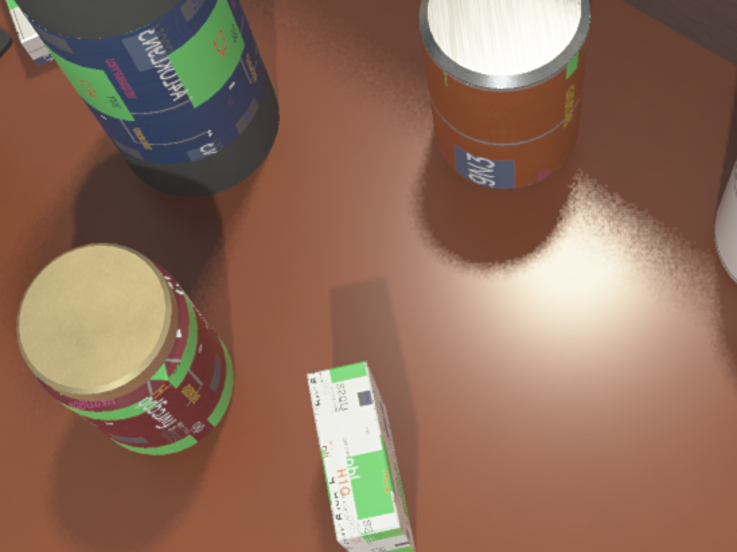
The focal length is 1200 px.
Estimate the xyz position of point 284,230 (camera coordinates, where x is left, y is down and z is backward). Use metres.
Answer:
(0.043, -0.023, -0.619)

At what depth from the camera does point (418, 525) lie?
0.557 meters

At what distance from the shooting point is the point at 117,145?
1.970 feet

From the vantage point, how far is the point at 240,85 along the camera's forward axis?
57.0cm

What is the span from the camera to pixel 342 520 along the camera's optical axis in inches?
18.95

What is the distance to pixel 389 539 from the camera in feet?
1.638

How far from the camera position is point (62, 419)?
1.958 feet

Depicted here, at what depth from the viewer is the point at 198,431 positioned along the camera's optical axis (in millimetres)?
568

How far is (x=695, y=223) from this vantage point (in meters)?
0.594

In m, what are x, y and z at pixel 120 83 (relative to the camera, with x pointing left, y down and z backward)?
(0.107, -0.083, -0.522)

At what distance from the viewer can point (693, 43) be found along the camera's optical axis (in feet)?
2.064
